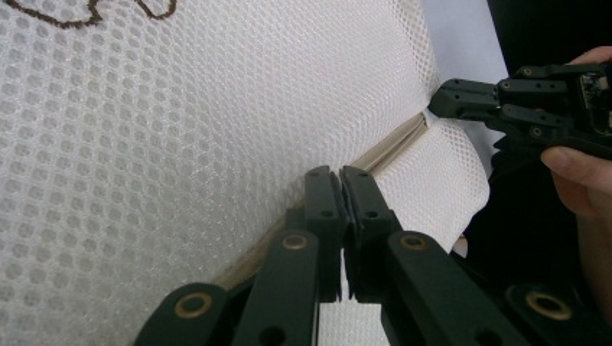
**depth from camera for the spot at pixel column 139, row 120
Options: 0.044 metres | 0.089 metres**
0.089 metres

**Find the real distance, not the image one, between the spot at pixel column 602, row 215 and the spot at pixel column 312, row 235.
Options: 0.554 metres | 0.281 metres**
0.281 metres

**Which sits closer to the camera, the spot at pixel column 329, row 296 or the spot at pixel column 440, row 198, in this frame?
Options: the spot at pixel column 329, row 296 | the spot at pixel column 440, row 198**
the spot at pixel column 329, row 296

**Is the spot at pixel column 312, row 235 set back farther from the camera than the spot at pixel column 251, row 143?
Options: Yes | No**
No

